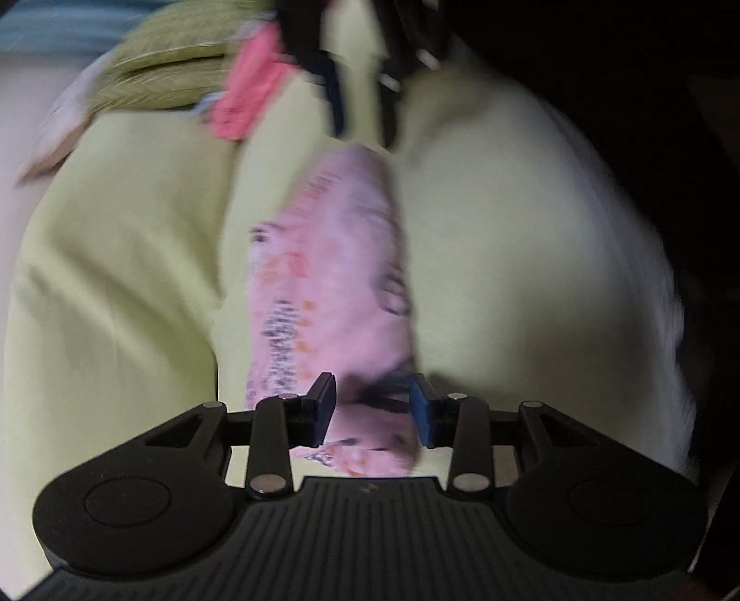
**Question:** the spot at pixel [122, 305] further from lens than the spot at pixel [263, 441]
**Answer:** Yes.

**Question:** Between the spot at pixel [419, 310] and the spot at pixel [225, 193], what's closest to the camera?
**Answer:** spot at pixel [419, 310]

**Question:** What distance is the spot at pixel [418, 544] from the camera at? In centimeters, please. Number only.
**Answer:** 4.5

**Question:** whether the spot at pixel [398, 275] is farther from the viewer than the spot at pixel [511, 143]
**Answer:** Yes.

**Question:** Distance from the spot at pixel [122, 305] to the spot at pixel [511, 143]? In centimeters, please. Number only.
**Answer:** 65.8

